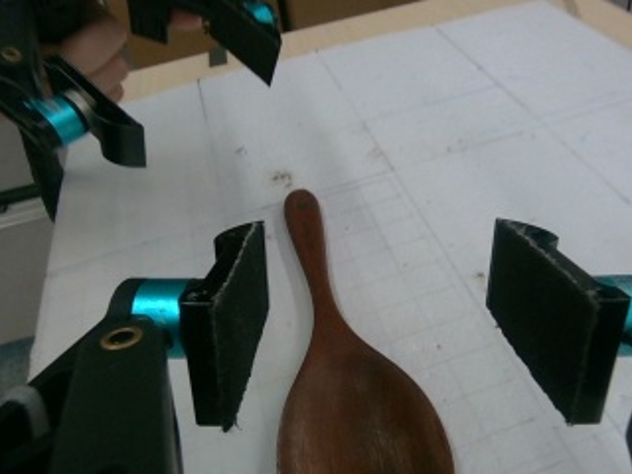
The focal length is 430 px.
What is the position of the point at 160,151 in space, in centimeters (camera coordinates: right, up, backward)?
(-12.9, 7.2, -36.5)

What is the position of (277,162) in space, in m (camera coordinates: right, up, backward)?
(-0.029, 0.057, -0.335)

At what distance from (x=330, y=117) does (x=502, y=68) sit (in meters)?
0.17

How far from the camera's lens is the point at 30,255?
4.088 feet

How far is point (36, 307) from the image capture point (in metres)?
1.12

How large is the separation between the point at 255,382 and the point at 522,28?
0.42 meters

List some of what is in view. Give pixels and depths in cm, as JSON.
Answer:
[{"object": "spoon", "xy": [352, 405], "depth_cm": 19.8}]

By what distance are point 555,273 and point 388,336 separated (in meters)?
0.17

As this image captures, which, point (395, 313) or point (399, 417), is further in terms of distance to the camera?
point (395, 313)

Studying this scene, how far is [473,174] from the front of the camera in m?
0.30

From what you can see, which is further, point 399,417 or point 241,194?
point 241,194

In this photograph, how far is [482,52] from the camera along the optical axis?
0.40 metres

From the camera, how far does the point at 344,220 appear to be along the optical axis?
28.7 centimetres

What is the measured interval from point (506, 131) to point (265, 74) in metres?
0.21

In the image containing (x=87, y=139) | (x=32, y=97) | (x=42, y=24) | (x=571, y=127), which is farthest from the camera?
(x=87, y=139)

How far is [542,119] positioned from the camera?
0.33 m

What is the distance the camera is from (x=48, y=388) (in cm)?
6.6

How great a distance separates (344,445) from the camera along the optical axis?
0.619 feet
